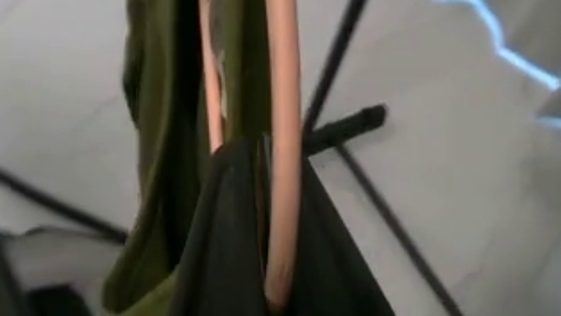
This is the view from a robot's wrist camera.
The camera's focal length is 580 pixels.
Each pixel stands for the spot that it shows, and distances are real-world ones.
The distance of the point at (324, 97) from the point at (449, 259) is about 0.390 m.
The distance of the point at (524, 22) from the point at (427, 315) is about 0.708 m.
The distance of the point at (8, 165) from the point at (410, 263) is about 0.751 m.
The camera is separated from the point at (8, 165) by 0.995 m.
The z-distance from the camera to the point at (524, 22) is 1.341 m.
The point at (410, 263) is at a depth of 1.069 m.
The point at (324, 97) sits 0.977 m from the camera.
